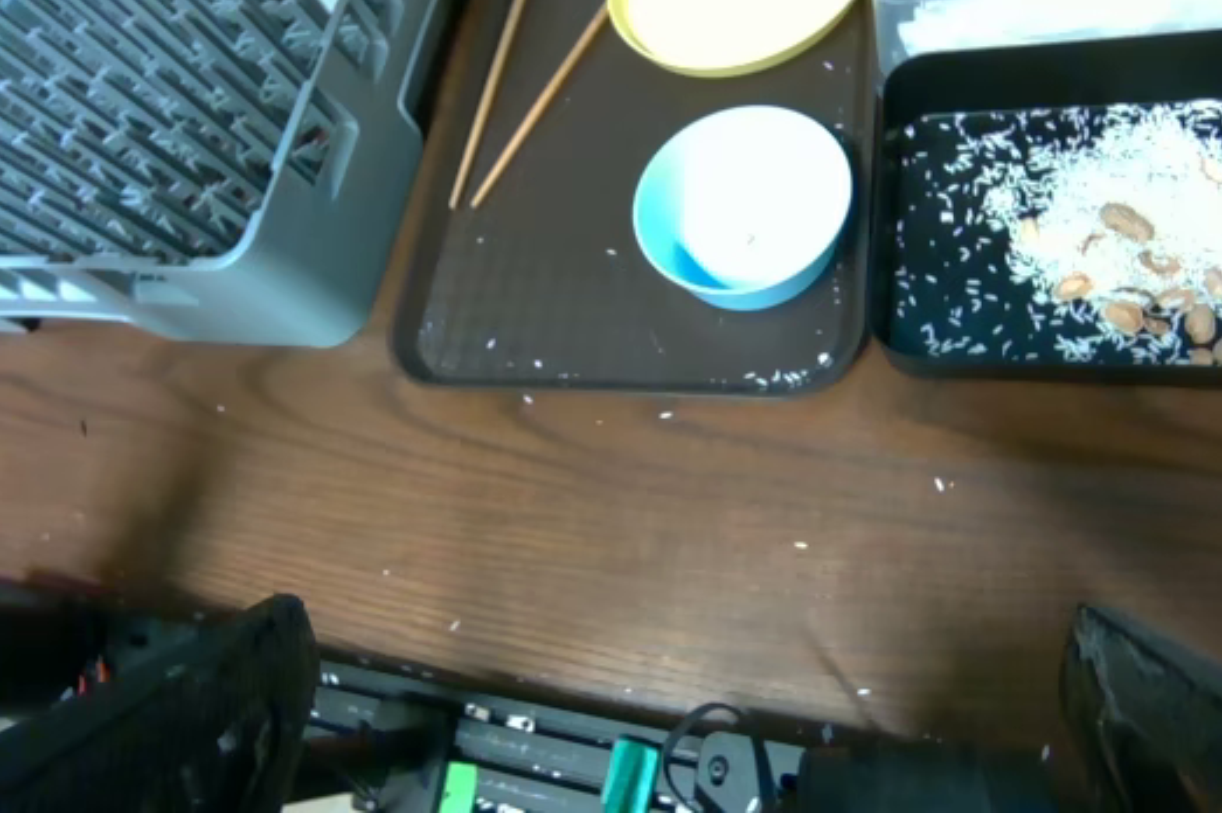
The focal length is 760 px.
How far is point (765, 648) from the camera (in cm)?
37.1
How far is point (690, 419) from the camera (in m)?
0.425
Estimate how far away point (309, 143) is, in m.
0.474
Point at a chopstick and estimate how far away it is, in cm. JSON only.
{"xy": [594, 29], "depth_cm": 55.2}
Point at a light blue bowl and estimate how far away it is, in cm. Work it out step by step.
Pixel: (744, 185)
Opposite edges: (691, 290), (799, 115)
Size in pixels = sqrt((799 - 691)^2 + (290 - 115)^2) = 206 px
Actual size ≈ 11.3 cm
Depth = focal length * actual size / size in pixels = 760 * 11.3 / 206 = 41.7 cm
